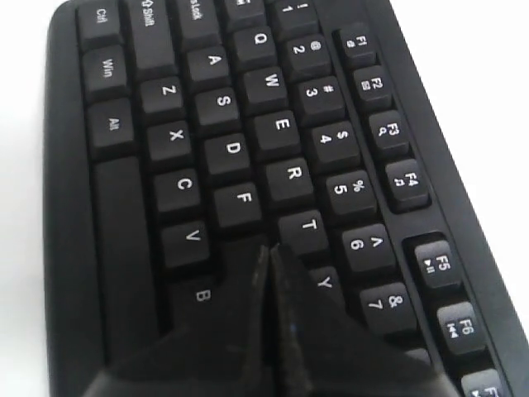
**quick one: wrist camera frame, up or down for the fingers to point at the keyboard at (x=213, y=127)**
Looks like up.

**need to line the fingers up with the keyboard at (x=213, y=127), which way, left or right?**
Left, that's it.

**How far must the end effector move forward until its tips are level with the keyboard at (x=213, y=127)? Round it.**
Estimated 0.04 metres.

